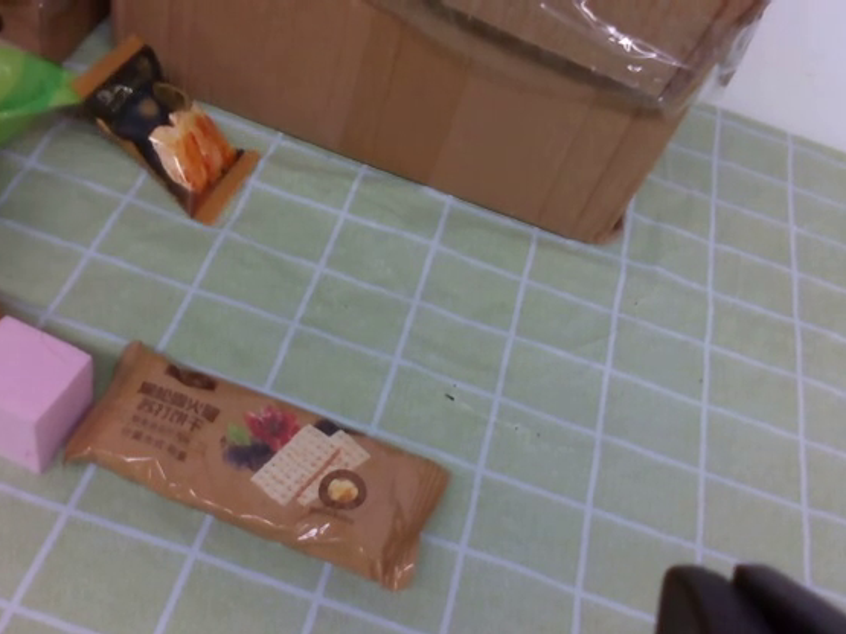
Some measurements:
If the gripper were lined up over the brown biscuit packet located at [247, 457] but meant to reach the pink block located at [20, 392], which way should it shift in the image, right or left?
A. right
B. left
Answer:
B
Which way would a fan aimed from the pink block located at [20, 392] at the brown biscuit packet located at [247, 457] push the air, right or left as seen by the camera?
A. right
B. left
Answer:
A
